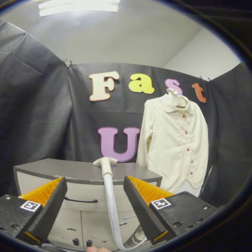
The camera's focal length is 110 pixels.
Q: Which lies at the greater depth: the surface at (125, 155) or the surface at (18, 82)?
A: surface at (125, 155)
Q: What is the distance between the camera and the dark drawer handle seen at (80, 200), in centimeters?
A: 26.6
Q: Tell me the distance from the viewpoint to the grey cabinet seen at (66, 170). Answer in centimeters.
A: 35.3
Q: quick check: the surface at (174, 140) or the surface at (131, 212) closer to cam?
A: surface at (131, 212)
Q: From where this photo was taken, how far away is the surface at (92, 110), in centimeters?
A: 86.2
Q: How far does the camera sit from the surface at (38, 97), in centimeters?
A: 51.6
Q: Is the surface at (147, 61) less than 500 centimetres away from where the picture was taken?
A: Yes.
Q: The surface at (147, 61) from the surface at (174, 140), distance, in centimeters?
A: 257.4
